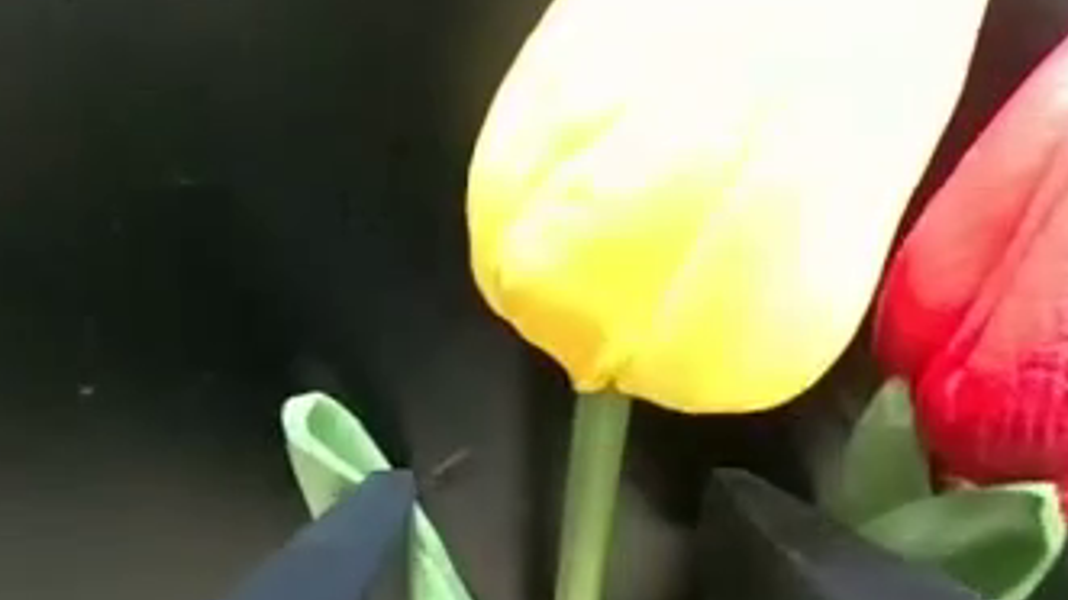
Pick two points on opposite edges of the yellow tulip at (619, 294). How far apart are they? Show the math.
Physical size ~ 2.8 cm
Opposite edges: (470, 230), (814, 379)
Size in pixels = sqrt((814 - 470)**2 + (379 - 230)**2) = 375 px
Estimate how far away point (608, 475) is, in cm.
9.8
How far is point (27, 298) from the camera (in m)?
0.098
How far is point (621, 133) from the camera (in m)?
0.073
